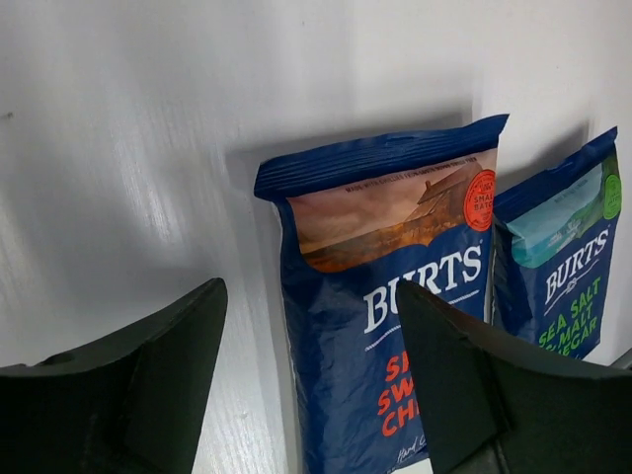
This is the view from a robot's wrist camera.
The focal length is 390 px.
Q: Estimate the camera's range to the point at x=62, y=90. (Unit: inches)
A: It's about 4.4in away.
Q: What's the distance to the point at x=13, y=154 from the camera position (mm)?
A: Maybe 109mm.
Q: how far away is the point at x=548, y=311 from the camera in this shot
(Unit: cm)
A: Approximately 23.9cm.
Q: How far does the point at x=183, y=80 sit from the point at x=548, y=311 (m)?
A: Roughly 0.241m in a straight line.
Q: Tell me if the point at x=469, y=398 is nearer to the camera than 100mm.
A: Yes
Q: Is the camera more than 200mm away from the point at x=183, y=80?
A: No
